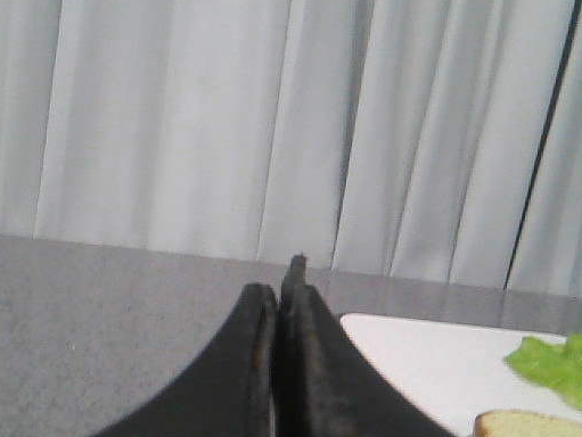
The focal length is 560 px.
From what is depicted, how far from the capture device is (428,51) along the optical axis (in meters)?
0.792

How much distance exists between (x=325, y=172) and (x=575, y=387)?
1.370ft

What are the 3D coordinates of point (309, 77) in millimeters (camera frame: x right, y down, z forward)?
(25, -197, 774)

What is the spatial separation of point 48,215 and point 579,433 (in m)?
0.682

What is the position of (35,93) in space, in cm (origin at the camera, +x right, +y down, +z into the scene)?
(-34.1, -16.7, 74.1)

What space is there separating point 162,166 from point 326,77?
263 mm

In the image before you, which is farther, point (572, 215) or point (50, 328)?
point (572, 215)

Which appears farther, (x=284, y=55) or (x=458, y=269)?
(x=458, y=269)

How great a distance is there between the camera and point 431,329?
65.4cm

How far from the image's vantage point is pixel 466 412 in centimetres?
48.3

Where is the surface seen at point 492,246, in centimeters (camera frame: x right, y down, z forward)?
(31.0, 4.3, 86.9)

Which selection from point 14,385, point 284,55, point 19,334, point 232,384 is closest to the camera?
point 232,384

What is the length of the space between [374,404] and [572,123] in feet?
2.879

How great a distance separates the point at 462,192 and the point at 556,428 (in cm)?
49.7

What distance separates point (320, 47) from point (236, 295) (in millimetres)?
358

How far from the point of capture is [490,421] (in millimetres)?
403

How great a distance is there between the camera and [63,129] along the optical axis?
2.486ft

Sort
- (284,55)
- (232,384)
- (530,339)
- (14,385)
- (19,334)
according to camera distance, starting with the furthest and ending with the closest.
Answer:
(284,55)
(530,339)
(19,334)
(14,385)
(232,384)

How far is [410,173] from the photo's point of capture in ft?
2.723

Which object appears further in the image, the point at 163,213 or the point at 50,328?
the point at 163,213

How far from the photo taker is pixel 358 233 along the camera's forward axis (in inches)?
32.96

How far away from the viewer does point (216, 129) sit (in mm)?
777

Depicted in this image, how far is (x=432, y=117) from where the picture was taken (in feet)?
2.634
